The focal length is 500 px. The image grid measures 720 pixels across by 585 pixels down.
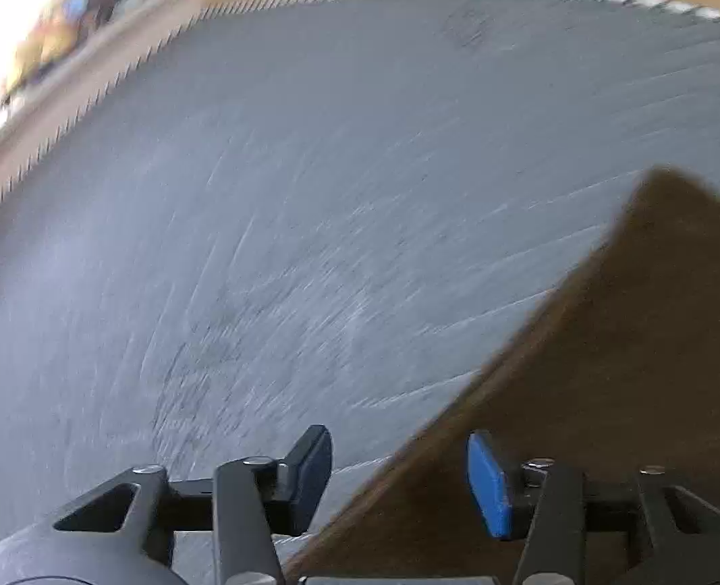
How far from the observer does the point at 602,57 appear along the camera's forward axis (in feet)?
1.17

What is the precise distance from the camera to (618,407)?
0.617 feet

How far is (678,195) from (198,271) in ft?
1.12

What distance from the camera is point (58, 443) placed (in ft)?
1.10

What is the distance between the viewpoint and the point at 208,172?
492mm

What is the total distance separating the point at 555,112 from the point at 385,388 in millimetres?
236

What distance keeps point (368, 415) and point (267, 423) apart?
6.0 centimetres

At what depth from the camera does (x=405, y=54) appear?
48.4 cm

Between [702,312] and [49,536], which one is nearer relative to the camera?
[49,536]

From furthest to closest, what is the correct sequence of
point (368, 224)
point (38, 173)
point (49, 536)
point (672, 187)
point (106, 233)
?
point (38, 173)
point (106, 233)
point (368, 224)
point (672, 187)
point (49, 536)

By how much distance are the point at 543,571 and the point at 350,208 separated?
31.1 cm

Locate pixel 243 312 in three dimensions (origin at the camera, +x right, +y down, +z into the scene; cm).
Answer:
(-7.8, 1.3, 32.9)

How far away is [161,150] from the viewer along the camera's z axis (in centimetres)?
60.2

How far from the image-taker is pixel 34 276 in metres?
0.57

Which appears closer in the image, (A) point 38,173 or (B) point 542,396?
(B) point 542,396

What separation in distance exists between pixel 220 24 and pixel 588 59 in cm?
89.9

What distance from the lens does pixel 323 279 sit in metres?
0.32

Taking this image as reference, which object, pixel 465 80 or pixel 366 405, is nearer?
pixel 366 405

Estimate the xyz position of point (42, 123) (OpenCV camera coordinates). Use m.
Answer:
(-0.794, -0.427, 1.023)

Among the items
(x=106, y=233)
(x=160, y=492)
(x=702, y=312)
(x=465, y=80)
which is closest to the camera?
(x=160, y=492)

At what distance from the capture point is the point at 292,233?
0.36 m

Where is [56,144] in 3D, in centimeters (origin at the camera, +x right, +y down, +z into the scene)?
(-73.1, -36.0, 101.6)

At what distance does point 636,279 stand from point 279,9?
34.45 inches
